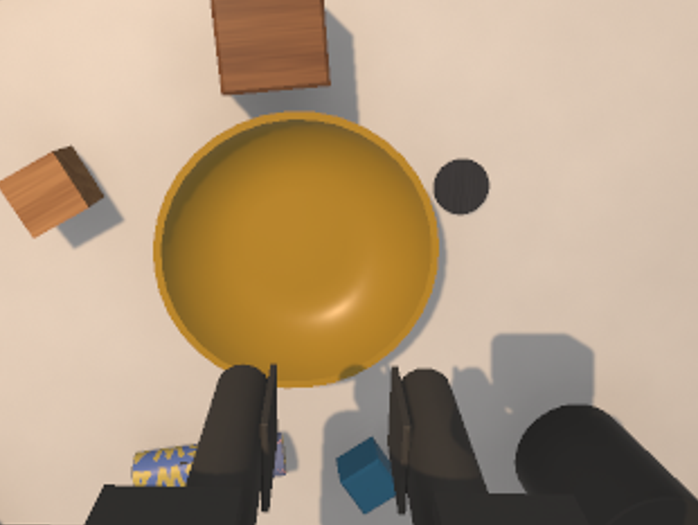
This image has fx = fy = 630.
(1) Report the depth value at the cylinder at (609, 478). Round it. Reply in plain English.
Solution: It's about 26 centimeters away.
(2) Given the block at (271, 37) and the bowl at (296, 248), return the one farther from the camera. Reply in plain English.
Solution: The bowl.
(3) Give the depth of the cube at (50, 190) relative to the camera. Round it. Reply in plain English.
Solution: The cube at (50, 190) sits about 23 centimeters away.
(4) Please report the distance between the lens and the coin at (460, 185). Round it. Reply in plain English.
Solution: 27 centimeters, roughly.
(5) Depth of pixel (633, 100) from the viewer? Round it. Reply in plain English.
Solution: Maybe 27 centimeters.
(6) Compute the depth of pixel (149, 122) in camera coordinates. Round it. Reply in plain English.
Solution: Estimated at 25 centimeters.
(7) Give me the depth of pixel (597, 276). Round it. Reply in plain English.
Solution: Looks like 29 centimeters.
